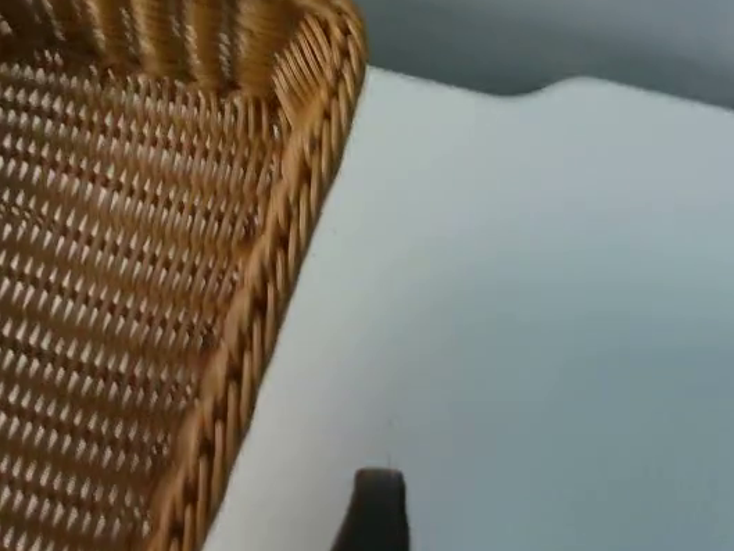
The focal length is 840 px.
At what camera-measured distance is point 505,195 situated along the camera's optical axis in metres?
0.52

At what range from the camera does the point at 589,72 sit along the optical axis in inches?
23.24

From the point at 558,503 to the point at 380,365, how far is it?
0.403 feet

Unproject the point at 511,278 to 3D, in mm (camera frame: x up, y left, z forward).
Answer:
(-2, -86, 506)

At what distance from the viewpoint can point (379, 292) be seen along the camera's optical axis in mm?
503

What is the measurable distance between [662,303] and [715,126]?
0.402 ft

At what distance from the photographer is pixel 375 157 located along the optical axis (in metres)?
0.53

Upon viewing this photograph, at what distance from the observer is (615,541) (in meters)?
0.46

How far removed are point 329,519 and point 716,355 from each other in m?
0.24

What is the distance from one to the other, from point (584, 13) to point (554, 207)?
12.2cm

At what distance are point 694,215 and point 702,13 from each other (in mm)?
117

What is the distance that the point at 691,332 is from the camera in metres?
0.49

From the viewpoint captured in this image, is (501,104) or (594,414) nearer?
(594,414)

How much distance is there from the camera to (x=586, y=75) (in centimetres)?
59.1

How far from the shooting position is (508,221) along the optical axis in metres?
0.52

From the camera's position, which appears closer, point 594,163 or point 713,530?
point 713,530

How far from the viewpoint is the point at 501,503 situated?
464mm

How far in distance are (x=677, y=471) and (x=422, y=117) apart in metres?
0.26

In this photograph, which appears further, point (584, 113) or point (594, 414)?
point (584, 113)

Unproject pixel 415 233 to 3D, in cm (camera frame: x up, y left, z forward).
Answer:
(2.5, -2.9, 51.6)

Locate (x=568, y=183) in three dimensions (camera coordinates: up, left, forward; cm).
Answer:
(5.6, -12.3, 52.6)
